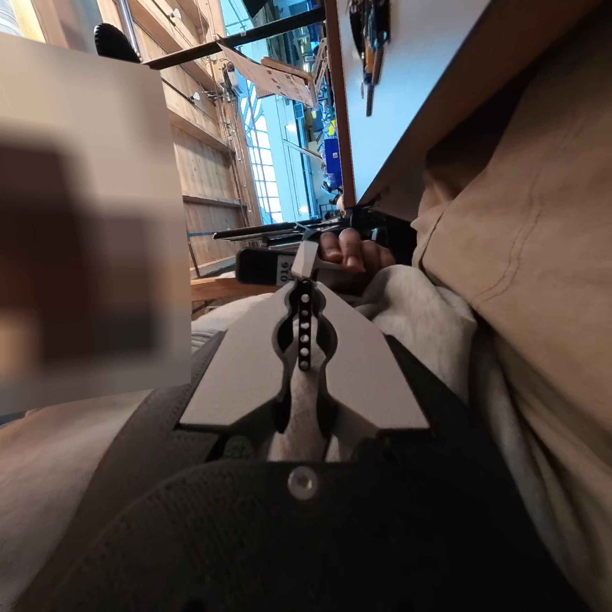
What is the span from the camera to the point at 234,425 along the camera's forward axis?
64mm

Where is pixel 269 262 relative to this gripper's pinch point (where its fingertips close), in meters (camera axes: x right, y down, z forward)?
(-0.044, -0.038, 0.161)

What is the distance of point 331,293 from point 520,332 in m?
0.08

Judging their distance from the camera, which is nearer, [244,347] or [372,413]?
[372,413]

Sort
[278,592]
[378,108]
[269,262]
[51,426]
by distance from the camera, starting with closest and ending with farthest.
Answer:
[278,592]
[51,426]
[378,108]
[269,262]

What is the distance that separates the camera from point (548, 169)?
4.09 inches

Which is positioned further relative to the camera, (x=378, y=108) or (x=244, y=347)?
(x=378, y=108)

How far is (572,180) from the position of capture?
93mm

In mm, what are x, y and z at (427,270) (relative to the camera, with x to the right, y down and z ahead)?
(94, -28, 200)

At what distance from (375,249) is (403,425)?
21.1 centimetres

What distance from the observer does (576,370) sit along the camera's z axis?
0.09 m

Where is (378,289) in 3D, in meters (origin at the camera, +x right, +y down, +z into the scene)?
(0.056, -0.013, 0.199)

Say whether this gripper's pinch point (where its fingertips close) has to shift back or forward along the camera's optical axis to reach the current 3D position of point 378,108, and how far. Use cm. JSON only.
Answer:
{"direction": "forward", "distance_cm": 6.7}

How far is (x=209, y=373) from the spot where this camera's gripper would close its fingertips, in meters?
0.09

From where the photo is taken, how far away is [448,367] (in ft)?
0.38

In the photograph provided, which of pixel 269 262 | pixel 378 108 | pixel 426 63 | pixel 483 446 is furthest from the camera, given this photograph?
pixel 269 262

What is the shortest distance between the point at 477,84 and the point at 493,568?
14.3cm

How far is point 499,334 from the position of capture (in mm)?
120

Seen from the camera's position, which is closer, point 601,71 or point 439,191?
point 601,71

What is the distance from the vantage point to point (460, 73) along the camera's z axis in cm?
8.9

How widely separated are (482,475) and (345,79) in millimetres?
805

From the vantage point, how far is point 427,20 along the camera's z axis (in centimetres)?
9.7

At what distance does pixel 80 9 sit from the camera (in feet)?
6.77

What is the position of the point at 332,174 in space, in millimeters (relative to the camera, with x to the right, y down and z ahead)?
(203, -1004, 1957)

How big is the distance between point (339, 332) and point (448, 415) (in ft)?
0.14

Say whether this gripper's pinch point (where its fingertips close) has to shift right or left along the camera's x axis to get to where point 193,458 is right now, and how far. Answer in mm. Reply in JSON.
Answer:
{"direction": "left", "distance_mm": 25}
